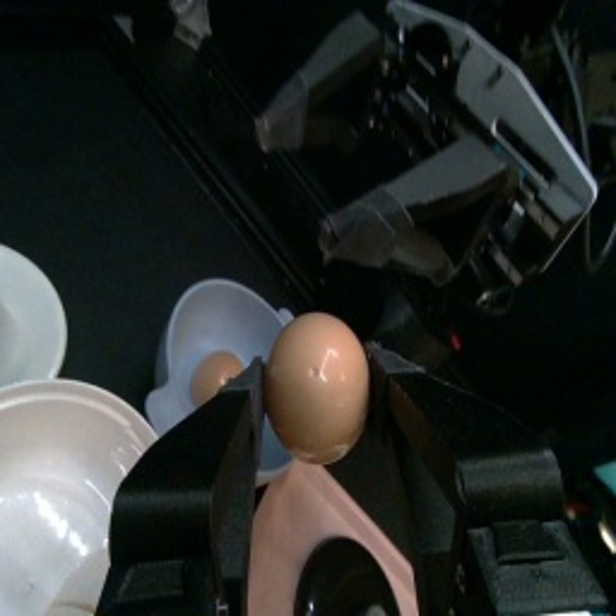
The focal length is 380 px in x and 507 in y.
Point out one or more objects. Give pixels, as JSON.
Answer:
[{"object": "egg", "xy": [316, 383]}]

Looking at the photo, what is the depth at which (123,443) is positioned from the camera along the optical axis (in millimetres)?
208

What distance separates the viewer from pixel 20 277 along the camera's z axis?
0.797 feet

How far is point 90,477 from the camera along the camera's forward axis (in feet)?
0.709

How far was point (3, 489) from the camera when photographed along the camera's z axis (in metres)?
0.198
